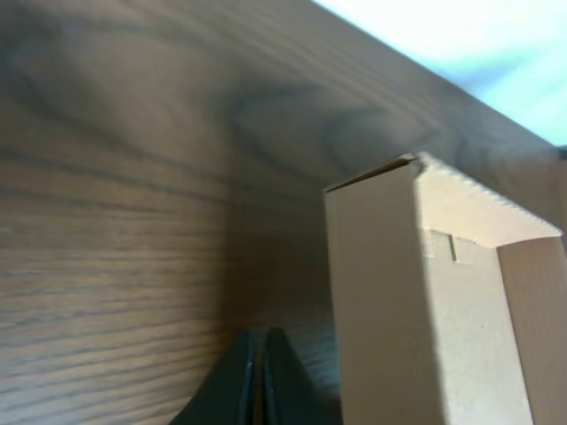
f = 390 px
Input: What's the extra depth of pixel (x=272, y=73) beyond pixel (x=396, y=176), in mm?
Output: The gap is 116 millimetres.
